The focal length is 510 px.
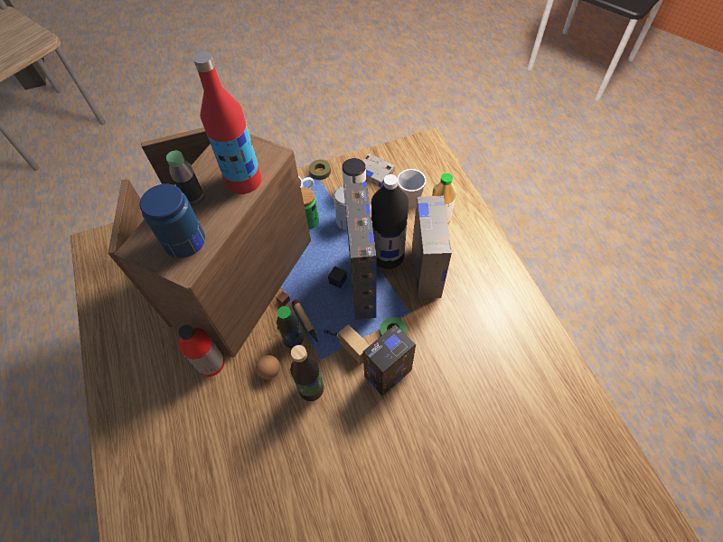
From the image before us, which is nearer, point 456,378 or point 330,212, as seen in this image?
point 456,378

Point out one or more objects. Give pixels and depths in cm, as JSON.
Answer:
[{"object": "bottle", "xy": [227, 130], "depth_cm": 92.2}, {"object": "box", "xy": [430, 247], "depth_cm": 115.5}]

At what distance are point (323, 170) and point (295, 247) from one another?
1.033 ft

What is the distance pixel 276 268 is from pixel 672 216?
1.79m

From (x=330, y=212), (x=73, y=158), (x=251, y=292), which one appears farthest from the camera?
(x=73, y=158)

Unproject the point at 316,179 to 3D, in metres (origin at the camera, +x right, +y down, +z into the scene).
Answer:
(-0.135, -0.276, 1.544)

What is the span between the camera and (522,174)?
2.32 meters

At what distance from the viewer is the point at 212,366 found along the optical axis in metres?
1.20

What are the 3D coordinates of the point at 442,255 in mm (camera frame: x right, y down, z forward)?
(182, -36, 1151)

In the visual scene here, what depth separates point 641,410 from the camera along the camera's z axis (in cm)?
176.5

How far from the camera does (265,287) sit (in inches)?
49.96

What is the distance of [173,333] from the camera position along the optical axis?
1298mm

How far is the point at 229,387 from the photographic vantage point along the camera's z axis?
122.3 centimetres

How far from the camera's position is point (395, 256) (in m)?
1.33

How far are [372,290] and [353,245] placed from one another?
15.4 cm

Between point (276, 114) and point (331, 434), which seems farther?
point (276, 114)

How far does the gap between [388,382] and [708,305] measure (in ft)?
4.95

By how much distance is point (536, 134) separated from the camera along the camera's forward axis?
8.017 feet
